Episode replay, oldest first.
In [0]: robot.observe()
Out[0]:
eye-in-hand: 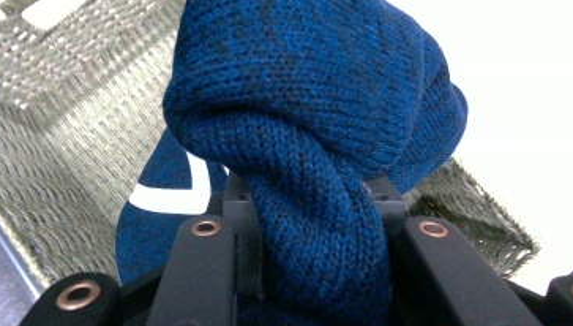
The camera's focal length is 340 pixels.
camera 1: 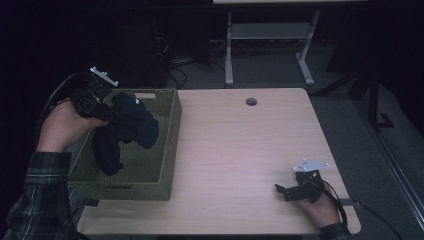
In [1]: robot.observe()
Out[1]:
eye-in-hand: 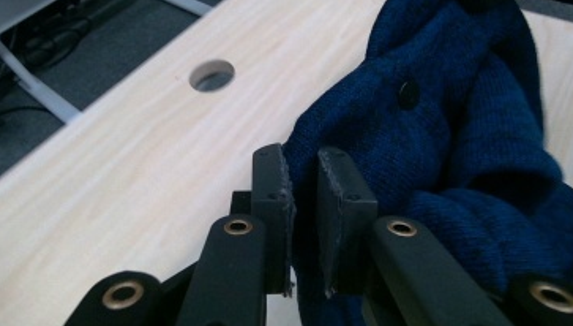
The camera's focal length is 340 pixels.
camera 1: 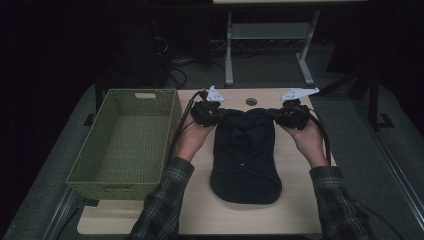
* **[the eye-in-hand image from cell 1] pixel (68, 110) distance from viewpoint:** 129 cm
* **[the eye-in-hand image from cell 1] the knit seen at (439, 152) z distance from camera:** 15 cm
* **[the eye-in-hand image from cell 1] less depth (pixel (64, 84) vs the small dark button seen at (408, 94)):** the small dark button seen at (408, 94)
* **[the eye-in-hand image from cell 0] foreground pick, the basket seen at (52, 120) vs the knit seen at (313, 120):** the knit
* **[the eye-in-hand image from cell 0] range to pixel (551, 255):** 34 cm
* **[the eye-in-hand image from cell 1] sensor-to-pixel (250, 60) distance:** 37 cm
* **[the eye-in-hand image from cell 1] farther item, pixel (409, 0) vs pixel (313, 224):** pixel (409, 0)
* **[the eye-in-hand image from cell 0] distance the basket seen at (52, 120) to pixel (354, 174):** 38 cm
